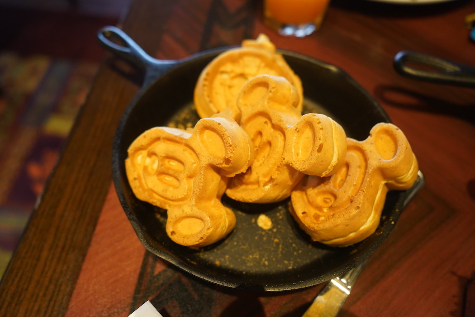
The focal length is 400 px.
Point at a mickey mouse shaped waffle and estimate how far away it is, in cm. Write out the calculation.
Position in the image: (190, 176)
Edges: (182, 244), (200, 120)
Apparent span = √((200 − 182)² + (244 − 120)²) = 125 px
True span ≈ 10.9 cm
Depth = focal length × true span ÷ apparent span = 400 × 10.9 ÷ 125 = 34.9 cm
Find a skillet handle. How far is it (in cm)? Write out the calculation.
Position in the image: (132, 52)
Edges: (98, 31), (164, 72)
Apparent span = √((164 − 98)² + (72 − 31)²) = 78 px
True span ≈ 8.6 cm
Depth = focal length × true span ÷ apparent span = 400 × 8.6 ÷ 78 = 44.1 cm
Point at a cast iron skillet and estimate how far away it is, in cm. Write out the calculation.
Position in the image: (247, 240)
Edges: (98, 36), (354, 266)
Apparent span = √((354 − 98)² + (266 − 36)²) = 344 px
True span ≈ 32.7 cm
Depth = focal length × true span ÷ apparent span = 400 × 32.7 ÷ 344 = 38.0 cm
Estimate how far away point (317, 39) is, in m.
0.541
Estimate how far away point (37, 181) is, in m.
0.625
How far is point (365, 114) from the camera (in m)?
0.414
